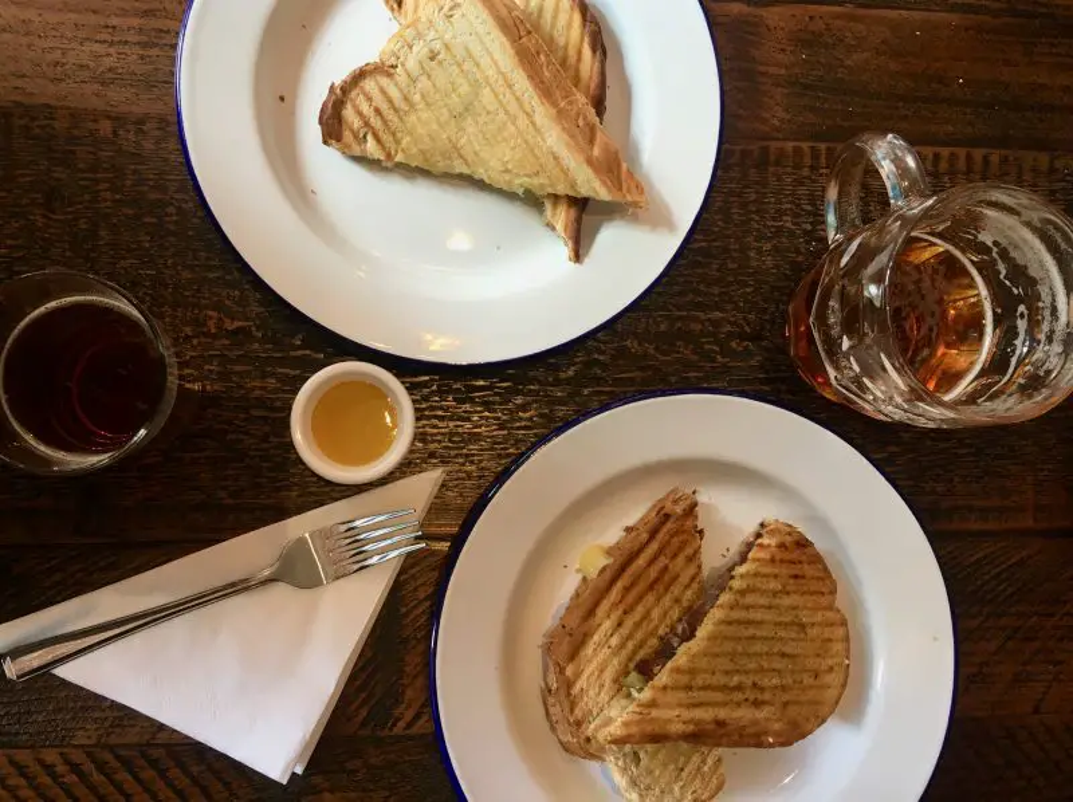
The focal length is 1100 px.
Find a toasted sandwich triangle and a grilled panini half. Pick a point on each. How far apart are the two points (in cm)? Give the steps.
Toasted sandwich triangle: pixel (751, 657), depth ≈ 50.1 cm
Grilled panini half: pixel (620, 620), depth ≈ 50.0 cm
Difference in the image plane ≈ 6.3 cm
Depth difference = 50.1 − 50.0 = 0.1 cm
Distance = √(difference in the image plane² + depth difference²) = √(6.3² + 0.1²) = 6.3 cm
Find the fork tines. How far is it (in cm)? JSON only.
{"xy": [372, 541], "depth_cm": 50.1}
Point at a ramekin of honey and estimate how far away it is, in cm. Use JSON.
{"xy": [352, 423], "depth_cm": 50.8}
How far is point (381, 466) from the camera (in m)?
0.50
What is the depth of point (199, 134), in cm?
48.4
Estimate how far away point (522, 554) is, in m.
0.50
